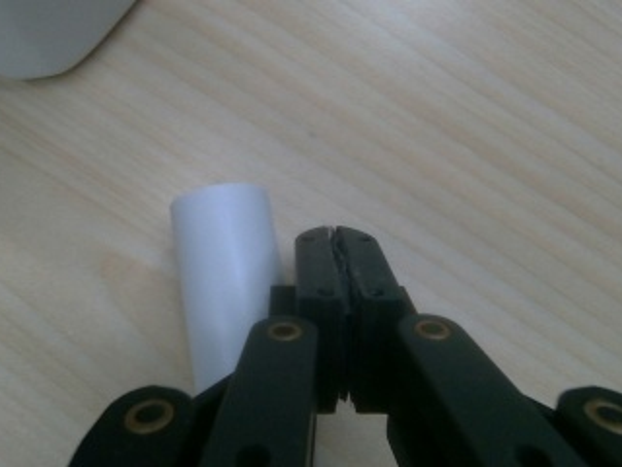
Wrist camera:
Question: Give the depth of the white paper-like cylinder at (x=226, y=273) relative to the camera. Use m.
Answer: 0.102

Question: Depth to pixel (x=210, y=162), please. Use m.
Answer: 0.130

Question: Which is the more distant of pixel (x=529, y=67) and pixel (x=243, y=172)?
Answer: pixel (x=529, y=67)

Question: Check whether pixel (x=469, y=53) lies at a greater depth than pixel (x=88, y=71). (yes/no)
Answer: Yes.

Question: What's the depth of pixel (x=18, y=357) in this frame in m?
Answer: 0.107

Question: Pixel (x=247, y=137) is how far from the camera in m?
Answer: 0.135

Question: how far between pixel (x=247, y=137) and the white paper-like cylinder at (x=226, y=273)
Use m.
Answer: 0.052

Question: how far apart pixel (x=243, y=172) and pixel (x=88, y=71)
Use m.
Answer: 0.058

